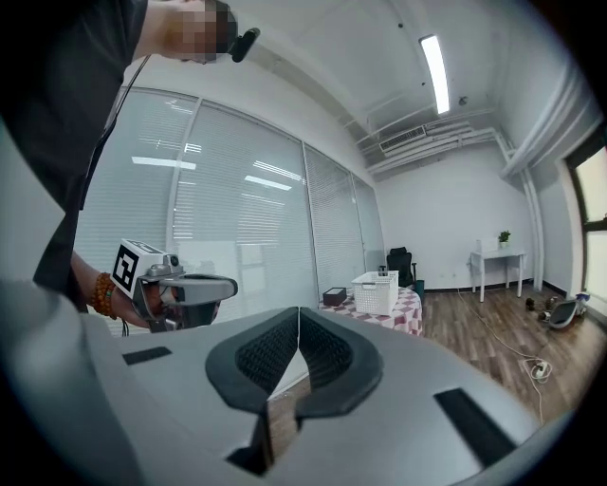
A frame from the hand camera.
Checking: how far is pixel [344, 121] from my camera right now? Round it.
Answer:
2.3 m
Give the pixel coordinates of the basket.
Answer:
[376, 291]
